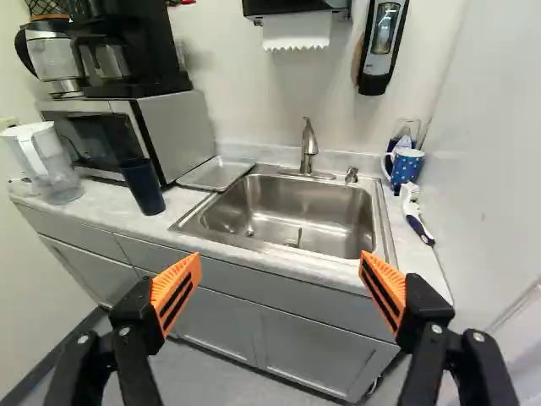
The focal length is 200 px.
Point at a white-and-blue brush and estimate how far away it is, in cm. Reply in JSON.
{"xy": [413, 214], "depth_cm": 61.5}
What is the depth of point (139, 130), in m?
0.62
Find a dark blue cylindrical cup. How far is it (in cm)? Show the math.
Position in the image: (142, 187)
Edge pixels: (132, 159), (156, 214)
Span in the image = √((156 - 132)² + (214 - 159)²) = 60 px
Physical span ≈ 18.1 cm
Distance = focal length · physical span / span in the image = 200 · 18.1 / 60 = 60.3 cm
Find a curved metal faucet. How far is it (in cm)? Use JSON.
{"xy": [310, 150], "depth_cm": 81.0}
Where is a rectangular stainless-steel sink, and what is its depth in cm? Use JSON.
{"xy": [287, 216], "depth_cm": 94.1}
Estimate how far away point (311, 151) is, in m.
0.81
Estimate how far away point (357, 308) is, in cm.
47.7
